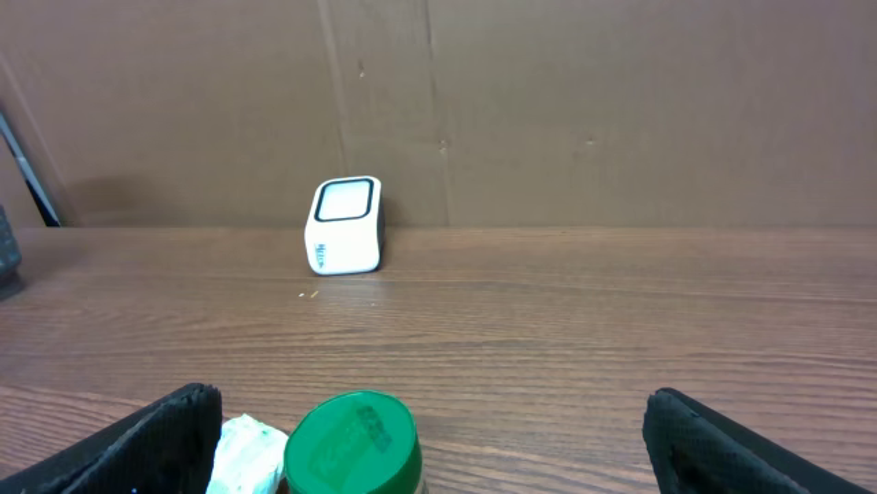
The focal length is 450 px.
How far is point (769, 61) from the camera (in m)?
0.472
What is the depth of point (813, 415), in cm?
29.7
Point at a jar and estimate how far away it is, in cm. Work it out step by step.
Position in the image: (351, 453)
Edges: (287, 442), (418, 442)
Apparent size = 418 - 287 = 131 px
Actual size ≈ 6.6 cm
Depth = focal length * actual size / apparent size = 450 * 6.6 / 131 = 22.7 cm
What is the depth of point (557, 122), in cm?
55.7
